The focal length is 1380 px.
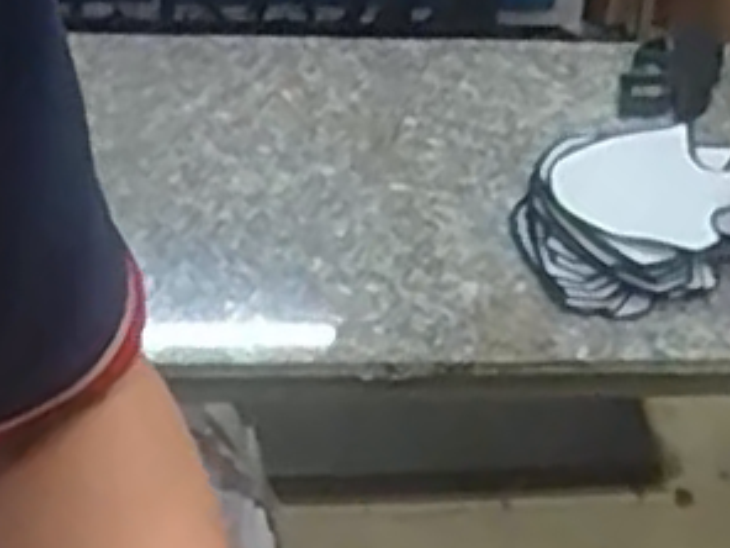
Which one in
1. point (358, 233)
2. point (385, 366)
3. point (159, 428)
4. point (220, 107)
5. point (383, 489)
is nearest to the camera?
point (159, 428)

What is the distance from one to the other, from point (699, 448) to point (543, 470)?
229 mm

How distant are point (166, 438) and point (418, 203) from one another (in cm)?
92.8

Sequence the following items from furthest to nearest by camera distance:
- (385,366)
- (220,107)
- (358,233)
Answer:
(220,107) → (358,233) → (385,366)

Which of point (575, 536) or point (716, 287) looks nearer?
point (716, 287)

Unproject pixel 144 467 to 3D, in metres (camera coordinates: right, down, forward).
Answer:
(-0.067, 0.059, 0.438)

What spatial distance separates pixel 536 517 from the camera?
6.468ft

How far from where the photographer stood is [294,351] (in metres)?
1.217

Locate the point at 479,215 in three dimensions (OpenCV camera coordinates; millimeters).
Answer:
(113, -57, 1363)

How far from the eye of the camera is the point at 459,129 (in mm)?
1452

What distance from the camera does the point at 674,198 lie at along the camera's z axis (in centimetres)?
130.0

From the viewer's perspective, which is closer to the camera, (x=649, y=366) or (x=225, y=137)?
(x=649, y=366)

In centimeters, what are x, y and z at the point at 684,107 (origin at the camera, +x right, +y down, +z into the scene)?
(35.5, -18.4, 150.7)

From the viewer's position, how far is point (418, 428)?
1.932 meters

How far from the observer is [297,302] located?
4.081 feet

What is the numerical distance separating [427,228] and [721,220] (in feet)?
0.917

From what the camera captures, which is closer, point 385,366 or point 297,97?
point 385,366

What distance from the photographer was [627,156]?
1.375 metres

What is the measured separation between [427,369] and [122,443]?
77.5cm

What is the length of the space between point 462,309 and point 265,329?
0.175 meters

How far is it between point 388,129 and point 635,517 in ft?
2.558

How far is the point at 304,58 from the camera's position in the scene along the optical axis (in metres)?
1.545

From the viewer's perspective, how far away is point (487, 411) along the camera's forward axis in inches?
80.43
